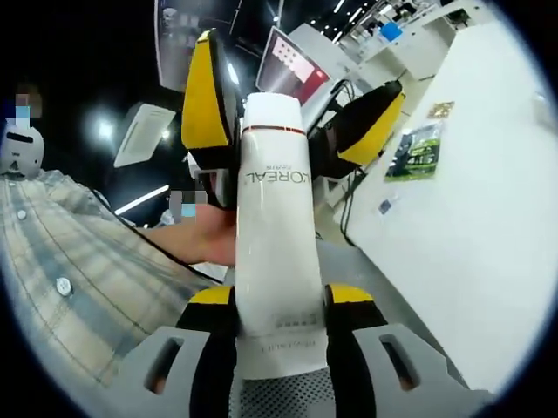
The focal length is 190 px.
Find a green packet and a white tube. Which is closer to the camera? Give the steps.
Green packet: at (417, 154), depth ≈ 26.3 cm
White tube: at (282, 343), depth ≈ 7.2 cm
Compare the depths: 7.2 < 26.3
Answer: white tube
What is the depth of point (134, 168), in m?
2.596
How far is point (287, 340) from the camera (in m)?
0.073
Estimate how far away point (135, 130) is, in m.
1.633
